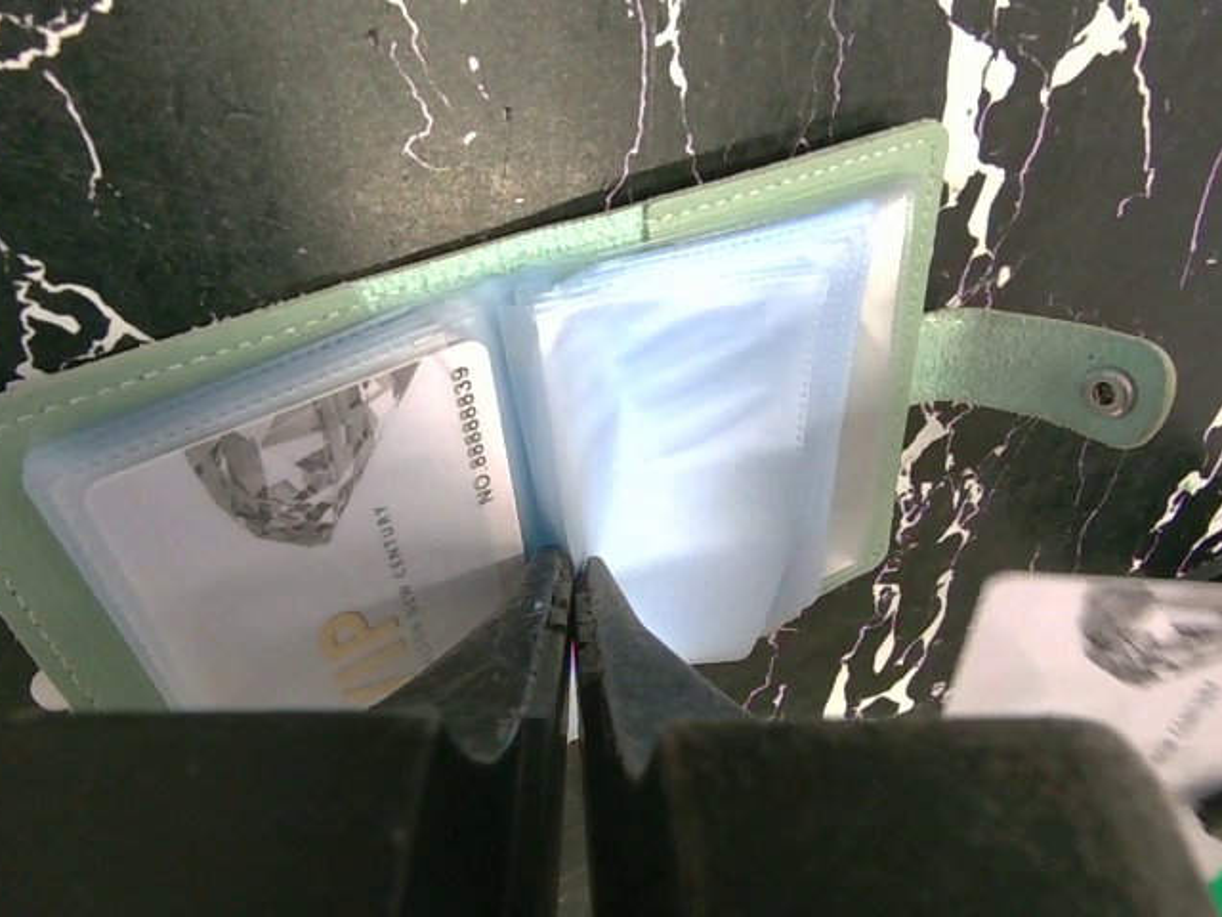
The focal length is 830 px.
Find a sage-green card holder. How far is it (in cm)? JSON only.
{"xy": [403, 363], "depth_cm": 10.9}
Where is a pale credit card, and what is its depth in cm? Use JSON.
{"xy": [314, 535], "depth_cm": 11.4}
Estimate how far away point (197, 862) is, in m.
0.030
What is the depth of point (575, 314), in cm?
11.8
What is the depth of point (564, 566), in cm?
13.2
